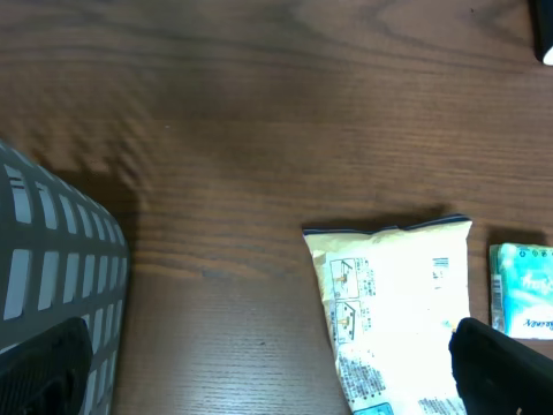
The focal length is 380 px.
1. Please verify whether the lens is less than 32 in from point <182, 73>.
Yes.
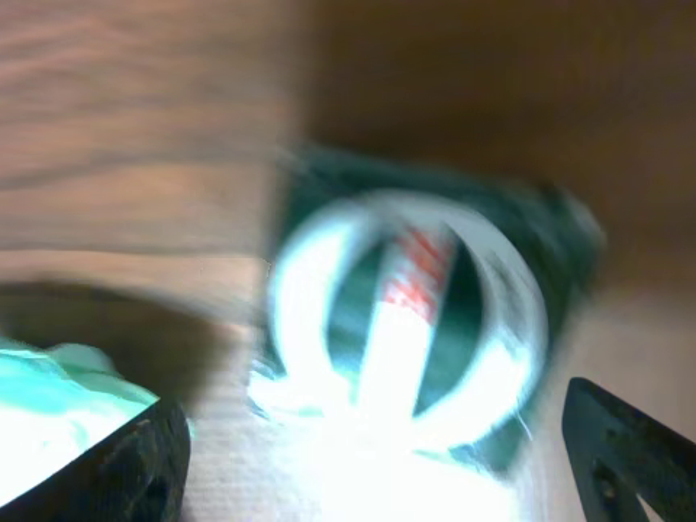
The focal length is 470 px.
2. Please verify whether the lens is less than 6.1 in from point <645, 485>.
Yes.
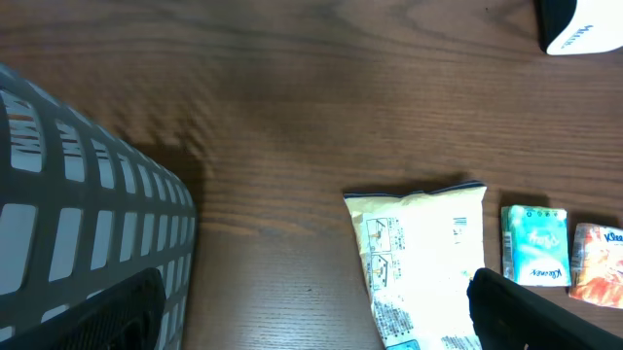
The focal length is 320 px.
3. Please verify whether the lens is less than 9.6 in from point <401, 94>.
No.
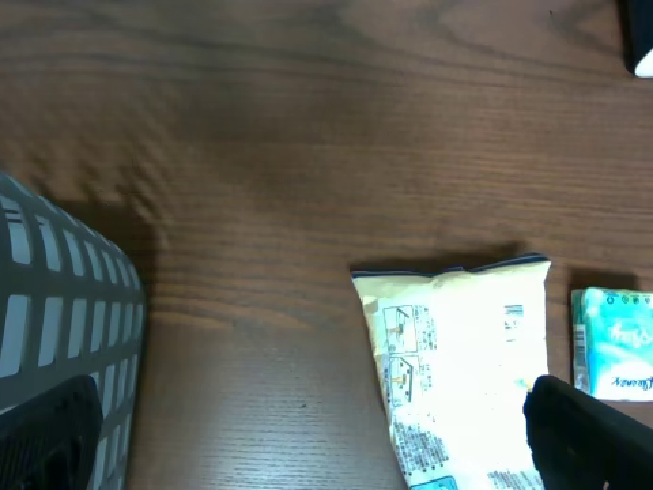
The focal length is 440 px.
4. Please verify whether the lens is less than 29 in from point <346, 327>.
Yes.
